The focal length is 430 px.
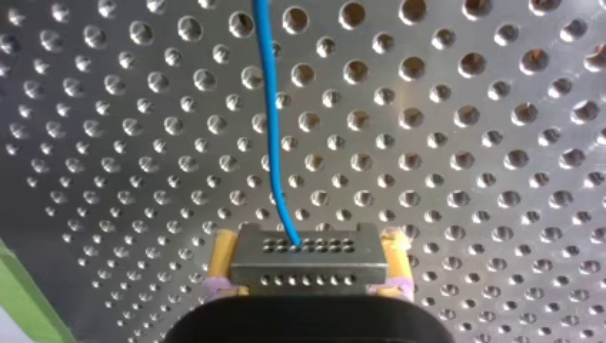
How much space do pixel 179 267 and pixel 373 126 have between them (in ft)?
0.47

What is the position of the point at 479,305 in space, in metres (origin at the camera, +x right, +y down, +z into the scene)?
(0.090, 0.063, 0.223)

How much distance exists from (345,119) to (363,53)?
0.03 m

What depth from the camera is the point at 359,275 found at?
11.1cm

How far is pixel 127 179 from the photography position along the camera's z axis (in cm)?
21.0

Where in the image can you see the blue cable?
(269, 116)

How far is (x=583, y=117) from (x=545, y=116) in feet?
0.04

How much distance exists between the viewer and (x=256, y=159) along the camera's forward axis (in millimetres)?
190

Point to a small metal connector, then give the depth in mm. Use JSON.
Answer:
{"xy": [308, 253], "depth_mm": 115}

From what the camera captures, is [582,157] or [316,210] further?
[316,210]

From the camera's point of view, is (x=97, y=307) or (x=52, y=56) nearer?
(x=52, y=56)

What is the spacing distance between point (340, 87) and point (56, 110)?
0.418ft

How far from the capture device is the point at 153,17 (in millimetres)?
158

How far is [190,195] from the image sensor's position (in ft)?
0.69

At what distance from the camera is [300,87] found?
0.543 feet

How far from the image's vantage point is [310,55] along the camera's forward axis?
0.516ft

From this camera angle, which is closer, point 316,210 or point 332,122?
point 332,122

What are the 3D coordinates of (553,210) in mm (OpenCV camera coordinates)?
(104, 11, 181)

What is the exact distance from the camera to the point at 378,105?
0.17m
